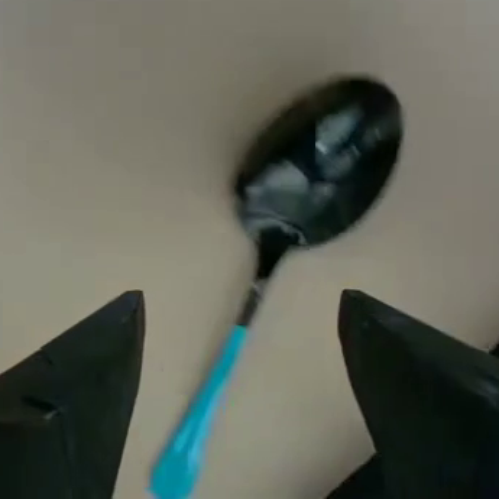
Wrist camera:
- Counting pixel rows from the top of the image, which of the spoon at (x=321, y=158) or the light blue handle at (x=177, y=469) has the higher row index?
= the light blue handle
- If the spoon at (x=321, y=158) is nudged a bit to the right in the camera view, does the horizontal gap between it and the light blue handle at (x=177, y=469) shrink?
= no
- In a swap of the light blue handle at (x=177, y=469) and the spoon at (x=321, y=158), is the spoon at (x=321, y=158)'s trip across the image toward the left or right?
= left
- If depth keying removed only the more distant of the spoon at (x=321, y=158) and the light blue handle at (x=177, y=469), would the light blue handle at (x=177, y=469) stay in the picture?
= no
